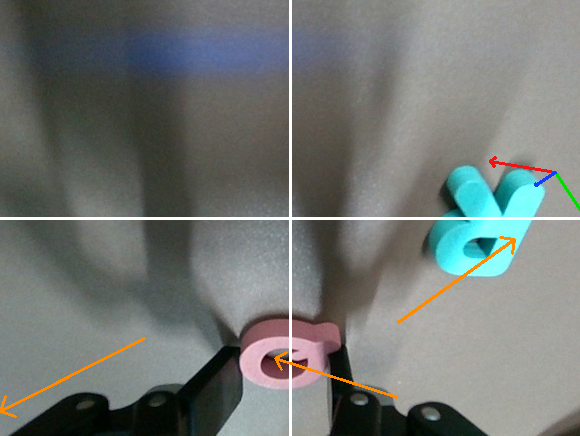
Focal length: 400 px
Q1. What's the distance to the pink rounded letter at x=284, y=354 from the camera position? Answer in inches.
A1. I'd estimate 6.0 in.

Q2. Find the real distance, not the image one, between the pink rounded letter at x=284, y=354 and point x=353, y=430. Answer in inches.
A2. About 2.3 in, straight-line.

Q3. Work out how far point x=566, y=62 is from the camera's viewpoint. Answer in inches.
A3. I'd say 3.7 in.

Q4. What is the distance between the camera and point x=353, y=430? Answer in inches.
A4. Roughly 3.8 in.

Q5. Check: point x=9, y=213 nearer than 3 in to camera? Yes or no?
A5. no

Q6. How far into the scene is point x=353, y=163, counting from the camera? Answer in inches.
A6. Maybe 4.3 in.

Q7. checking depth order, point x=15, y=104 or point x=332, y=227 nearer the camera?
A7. That's point x=15, y=104.

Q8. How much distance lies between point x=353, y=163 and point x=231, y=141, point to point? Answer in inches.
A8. It comes to 1.3 in.

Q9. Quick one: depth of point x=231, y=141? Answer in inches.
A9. It's about 4.1 in away.

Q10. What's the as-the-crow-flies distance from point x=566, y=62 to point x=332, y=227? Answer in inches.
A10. It's about 2.8 in.

